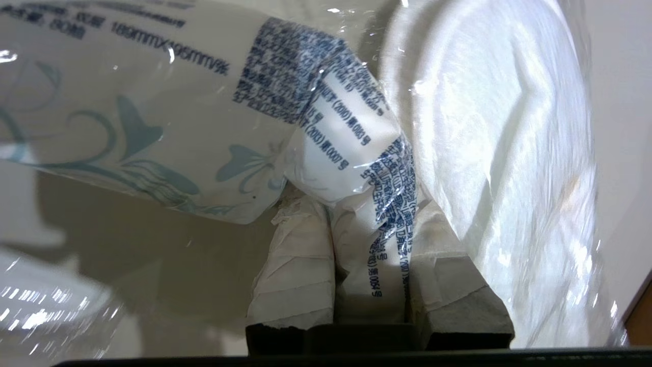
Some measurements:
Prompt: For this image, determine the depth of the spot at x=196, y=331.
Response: approximately 37.0 cm

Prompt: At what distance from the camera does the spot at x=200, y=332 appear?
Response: approximately 37.2 cm

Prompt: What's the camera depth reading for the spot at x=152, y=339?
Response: approximately 34.9 cm

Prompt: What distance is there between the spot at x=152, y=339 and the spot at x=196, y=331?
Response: approximately 4.5 cm

